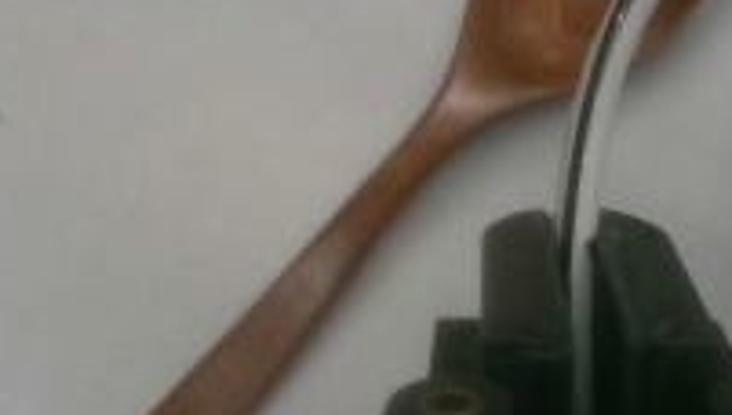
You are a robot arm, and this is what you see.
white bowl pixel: Not visible.
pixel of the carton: No carton in view.
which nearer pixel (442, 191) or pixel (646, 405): Pixel (646, 405).
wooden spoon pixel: (457, 111)
